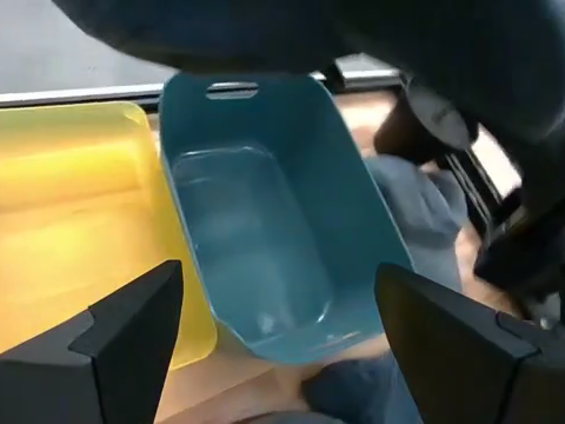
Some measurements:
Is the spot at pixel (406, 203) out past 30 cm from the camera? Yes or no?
yes
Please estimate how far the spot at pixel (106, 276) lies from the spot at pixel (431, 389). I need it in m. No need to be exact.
0.33 m
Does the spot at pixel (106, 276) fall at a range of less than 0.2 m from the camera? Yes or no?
no
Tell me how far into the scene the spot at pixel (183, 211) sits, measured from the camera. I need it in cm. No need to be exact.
41 cm
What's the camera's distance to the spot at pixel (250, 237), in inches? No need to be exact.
17 in
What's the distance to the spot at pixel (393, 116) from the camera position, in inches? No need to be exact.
22 in
